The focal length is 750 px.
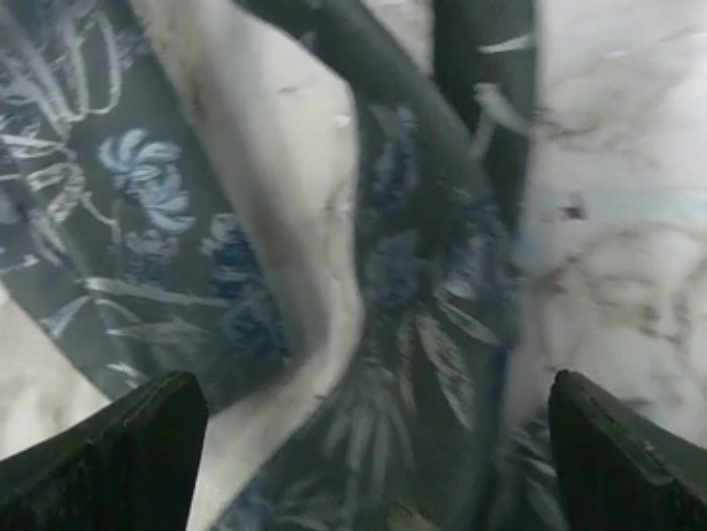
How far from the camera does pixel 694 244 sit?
0.535 ft

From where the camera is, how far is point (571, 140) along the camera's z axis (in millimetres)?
177

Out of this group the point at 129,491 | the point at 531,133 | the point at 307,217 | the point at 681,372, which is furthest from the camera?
the point at 307,217

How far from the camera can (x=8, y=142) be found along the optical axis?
0.179m

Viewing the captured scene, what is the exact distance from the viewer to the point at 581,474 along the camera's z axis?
0.122 metres

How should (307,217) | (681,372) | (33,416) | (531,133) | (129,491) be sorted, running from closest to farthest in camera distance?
(129,491) → (681,372) → (531,133) → (307,217) → (33,416)

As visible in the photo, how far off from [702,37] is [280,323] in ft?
0.394

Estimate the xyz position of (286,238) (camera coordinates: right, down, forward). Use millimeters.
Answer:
(-18, -7, 205)

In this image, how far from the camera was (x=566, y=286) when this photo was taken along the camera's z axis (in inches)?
6.82

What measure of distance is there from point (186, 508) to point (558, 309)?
0.304 feet

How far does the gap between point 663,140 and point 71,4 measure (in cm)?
14.0

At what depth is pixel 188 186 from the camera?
182 millimetres

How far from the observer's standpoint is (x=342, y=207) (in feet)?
0.653

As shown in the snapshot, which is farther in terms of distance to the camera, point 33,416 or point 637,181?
point 33,416

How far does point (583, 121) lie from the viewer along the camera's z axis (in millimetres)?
177

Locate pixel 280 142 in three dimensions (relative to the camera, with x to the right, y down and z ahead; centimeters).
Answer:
(-2.0, -3.4, 21.0)

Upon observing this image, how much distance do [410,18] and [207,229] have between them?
7.7 centimetres

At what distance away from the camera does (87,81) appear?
0.180m

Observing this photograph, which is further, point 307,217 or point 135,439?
point 307,217

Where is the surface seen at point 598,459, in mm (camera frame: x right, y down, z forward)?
(37, 29, 110)

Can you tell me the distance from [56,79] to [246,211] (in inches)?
2.28

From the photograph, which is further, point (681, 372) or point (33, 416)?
point (33, 416)

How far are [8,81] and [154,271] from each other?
0.054 m
